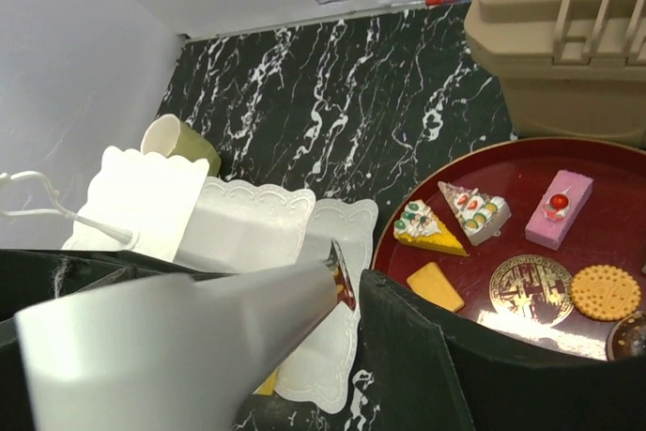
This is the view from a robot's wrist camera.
Starting at the middle of the photo, does the path to the cookie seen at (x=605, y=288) head away from or towards the right border?
1. away from 2. towards
Answer: 2
If a tag for the gripper must sit beside it facing the cookie, should it go on the gripper's left or right side?
1. right 2. left
Answer: 1
Hooking the pink cake and towing it rightward across the picture would take it which way, away from the centre or toward the centre?
1. toward the centre 2. away from the centre
Answer: 2
When a scanner sweeps this picture from top to bottom, does it reach the cookie earlier than the pink cake?
1. no 2. yes
Answer: 1
When listing objects in order starting from the image's right edge, does the pink cake come before or after the gripper?
1. before 2. after
Answer: 1
